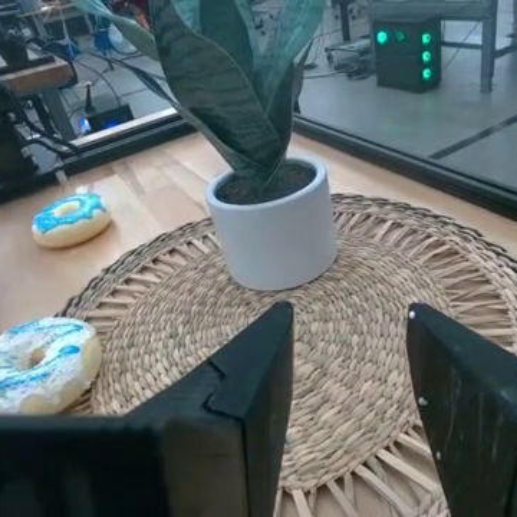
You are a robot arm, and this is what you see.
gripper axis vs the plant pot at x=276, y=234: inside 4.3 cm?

No.

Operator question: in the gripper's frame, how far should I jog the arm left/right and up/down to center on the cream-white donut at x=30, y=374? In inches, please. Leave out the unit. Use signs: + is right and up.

-7.3, -4.6

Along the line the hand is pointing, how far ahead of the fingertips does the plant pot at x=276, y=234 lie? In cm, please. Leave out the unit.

22.8

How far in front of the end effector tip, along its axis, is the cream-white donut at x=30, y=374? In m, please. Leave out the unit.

0.149

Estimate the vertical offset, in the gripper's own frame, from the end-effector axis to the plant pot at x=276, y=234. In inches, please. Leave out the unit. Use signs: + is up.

-2.0

